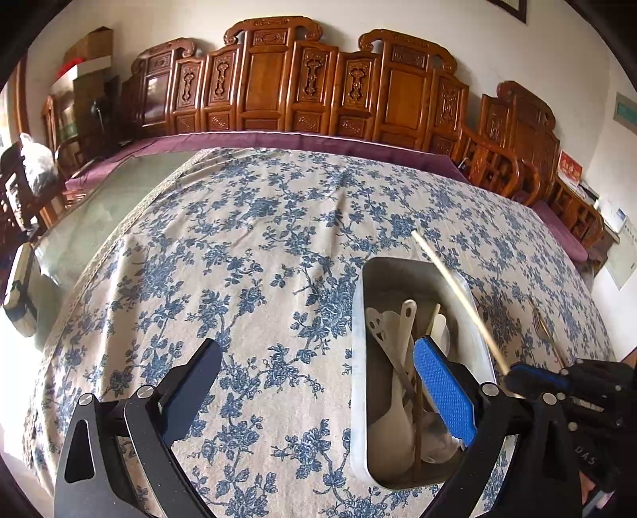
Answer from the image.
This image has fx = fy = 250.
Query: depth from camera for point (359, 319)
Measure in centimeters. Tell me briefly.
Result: Looking through the camera, point (359, 319) is about 19.9cm away.
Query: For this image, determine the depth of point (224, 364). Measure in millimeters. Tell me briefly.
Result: Point (224, 364) is at a depth of 203mm.
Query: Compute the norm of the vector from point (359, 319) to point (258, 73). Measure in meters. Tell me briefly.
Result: The distance from point (359, 319) to point (258, 73) is 1.297m.
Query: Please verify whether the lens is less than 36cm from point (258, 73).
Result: nope
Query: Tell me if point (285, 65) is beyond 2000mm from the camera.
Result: nope
